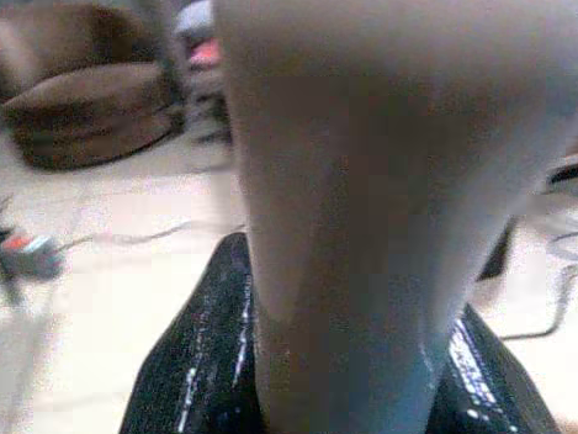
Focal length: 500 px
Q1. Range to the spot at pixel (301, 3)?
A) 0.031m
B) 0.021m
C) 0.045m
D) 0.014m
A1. C

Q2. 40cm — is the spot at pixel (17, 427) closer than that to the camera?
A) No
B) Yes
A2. A

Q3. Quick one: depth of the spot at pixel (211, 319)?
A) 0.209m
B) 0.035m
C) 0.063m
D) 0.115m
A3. C

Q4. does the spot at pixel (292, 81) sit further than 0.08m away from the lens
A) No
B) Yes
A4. A

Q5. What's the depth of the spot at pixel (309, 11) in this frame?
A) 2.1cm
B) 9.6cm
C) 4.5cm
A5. C

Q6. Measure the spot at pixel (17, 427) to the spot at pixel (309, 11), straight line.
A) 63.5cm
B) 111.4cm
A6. B

